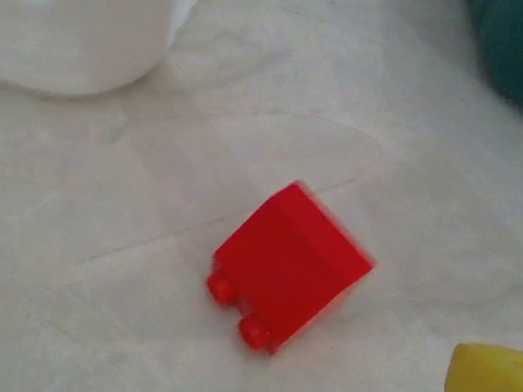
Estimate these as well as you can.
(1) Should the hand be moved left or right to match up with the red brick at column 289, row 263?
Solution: Horizontally, the red brick at column 289, row 263 is offset from the gripper to the right.
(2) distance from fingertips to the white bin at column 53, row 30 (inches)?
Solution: Measured at the fingertips, my distance to the white bin at column 53, row 30 is 4.5 in.
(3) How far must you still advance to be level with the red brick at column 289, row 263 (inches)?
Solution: The axial distance from the jaws to the red brick at column 289, row 263 is 1.5 in.
